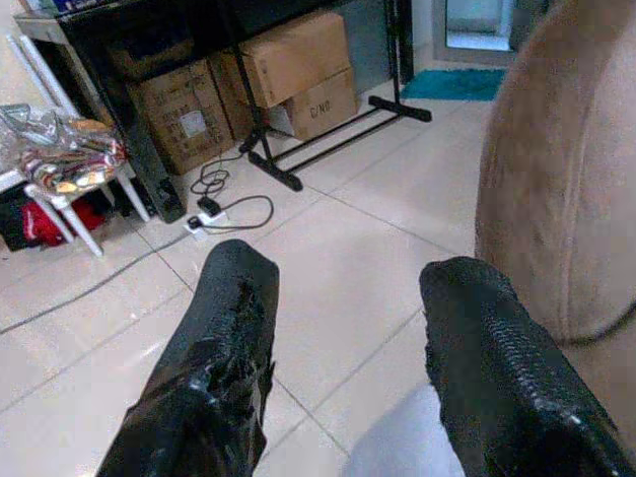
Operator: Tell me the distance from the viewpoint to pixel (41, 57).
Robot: 130.5 cm from the camera.
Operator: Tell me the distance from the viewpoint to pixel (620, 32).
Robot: 34.5 cm from the camera.
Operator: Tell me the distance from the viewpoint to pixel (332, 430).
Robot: 78.6 cm from the camera.
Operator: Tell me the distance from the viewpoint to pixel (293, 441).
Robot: 78.4 cm from the camera.
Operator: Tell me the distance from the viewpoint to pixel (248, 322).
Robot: 6.8 cm from the camera.
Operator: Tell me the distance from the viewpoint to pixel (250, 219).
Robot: 133.7 cm from the camera.
